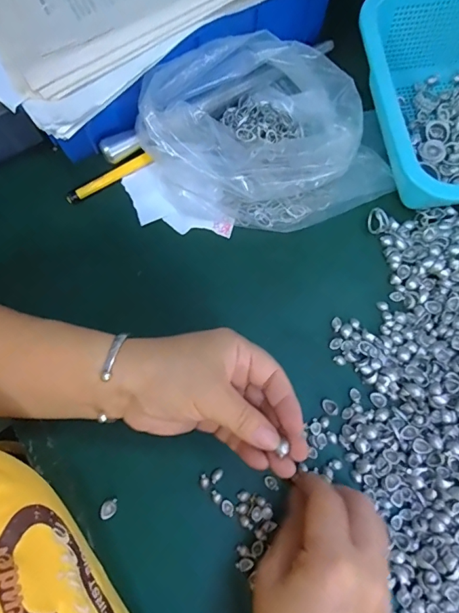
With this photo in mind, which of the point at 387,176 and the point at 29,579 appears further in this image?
the point at 387,176

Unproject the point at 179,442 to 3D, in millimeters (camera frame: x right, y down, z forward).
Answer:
(-36, 100, 307)

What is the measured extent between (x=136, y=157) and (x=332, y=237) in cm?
18.5

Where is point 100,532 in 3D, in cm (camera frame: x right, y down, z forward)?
(-9.1, 15.9, 29.5)

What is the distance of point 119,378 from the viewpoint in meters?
0.25

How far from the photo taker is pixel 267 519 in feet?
0.97

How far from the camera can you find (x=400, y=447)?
12.06 inches

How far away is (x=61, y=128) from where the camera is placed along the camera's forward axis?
10.89 inches

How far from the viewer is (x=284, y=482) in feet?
0.99

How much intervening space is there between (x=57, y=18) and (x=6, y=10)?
4.5 centimetres

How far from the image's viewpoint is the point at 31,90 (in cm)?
27.4

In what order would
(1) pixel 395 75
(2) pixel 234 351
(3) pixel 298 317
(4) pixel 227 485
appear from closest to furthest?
(2) pixel 234 351, (4) pixel 227 485, (3) pixel 298 317, (1) pixel 395 75

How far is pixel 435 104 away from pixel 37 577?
17.79 inches

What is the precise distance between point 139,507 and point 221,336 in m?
0.14

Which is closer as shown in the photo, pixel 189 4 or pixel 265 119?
pixel 189 4

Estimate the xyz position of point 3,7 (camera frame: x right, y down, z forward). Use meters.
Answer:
(-0.159, -0.211, 0.296)

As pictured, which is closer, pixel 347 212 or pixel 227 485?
pixel 227 485

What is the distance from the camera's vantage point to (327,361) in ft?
1.08

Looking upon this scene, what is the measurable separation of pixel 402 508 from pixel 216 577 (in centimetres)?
14.0

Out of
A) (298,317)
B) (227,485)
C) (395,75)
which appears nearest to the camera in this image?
(227,485)

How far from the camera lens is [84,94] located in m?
0.28

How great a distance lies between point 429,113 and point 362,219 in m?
0.12

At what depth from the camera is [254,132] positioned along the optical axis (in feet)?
1.15
